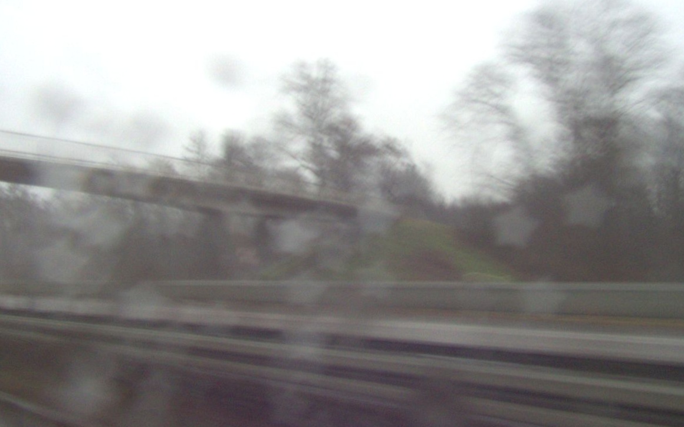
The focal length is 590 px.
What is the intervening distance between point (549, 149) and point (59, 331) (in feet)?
120

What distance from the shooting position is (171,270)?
651 centimetres

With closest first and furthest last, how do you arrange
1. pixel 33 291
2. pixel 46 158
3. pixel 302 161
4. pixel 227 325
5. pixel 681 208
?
pixel 227 325, pixel 33 291, pixel 46 158, pixel 681 208, pixel 302 161

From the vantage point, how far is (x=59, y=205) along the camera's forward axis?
3.70 m

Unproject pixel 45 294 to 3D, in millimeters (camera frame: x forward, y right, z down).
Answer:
(8195, -4179, 1120)

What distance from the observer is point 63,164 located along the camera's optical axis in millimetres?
23506

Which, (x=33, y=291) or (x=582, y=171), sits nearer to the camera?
(x=33, y=291)

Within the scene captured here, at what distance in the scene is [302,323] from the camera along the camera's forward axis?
191 inches

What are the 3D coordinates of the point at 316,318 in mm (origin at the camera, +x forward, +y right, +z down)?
(4798, -205, 850)

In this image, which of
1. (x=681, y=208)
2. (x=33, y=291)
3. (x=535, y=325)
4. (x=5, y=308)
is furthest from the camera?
(x=681, y=208)

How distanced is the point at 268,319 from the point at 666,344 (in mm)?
3194

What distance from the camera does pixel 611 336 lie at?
3532 mm

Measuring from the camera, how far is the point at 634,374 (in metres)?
3.49

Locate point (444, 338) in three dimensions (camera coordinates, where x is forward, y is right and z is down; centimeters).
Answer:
(434, 77, 91)

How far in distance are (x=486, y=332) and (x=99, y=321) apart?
21.1 feet

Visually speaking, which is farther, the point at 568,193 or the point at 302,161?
the point at 302,161

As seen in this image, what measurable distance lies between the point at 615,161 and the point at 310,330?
36.4 metres

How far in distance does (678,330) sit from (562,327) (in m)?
0.63

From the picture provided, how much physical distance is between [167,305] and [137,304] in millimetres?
624

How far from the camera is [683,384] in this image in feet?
10.8

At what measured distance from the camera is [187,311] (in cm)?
641

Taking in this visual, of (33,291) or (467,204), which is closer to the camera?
(33,291)

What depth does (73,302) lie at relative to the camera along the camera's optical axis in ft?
24.5
